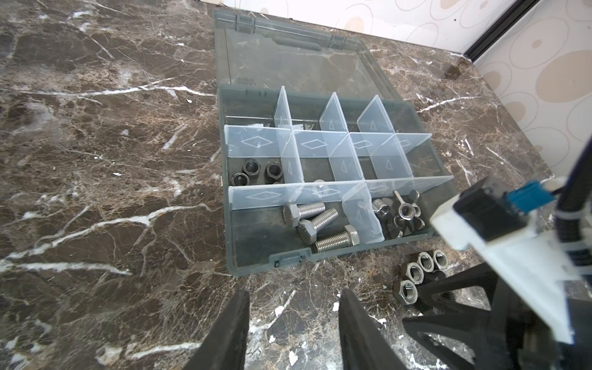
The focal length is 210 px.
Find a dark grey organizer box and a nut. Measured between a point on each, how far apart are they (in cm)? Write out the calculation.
Dark grey organizer box: pixel (352, 140), depth ≈ 27.3 cm
Nut: pixel (412, 271), depth ≈ 26.8 cm
Difference in the image plane ≈ 17.6 cm
Depth difference = 27.3 - 26.8 = 0.5 cm
Total distance = √(difference in the image plane² + depth difference²) = √(17.6² + 0.5²) = 17.6 cm
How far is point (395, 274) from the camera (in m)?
0.261
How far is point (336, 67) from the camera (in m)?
0.404
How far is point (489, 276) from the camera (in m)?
0.182
